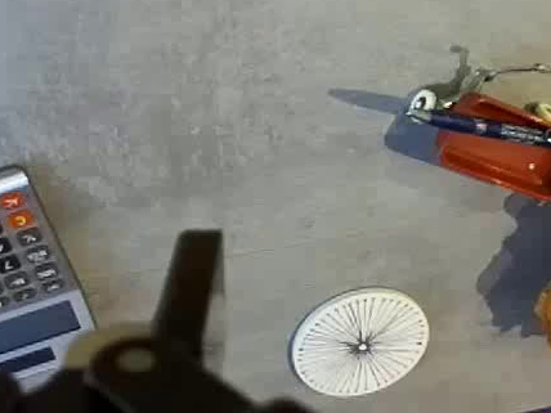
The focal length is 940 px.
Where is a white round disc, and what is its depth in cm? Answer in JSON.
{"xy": [361, 340], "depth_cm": 69.6}
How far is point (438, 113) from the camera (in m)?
0.572
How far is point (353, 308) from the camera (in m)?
0.676
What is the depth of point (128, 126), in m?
0.561
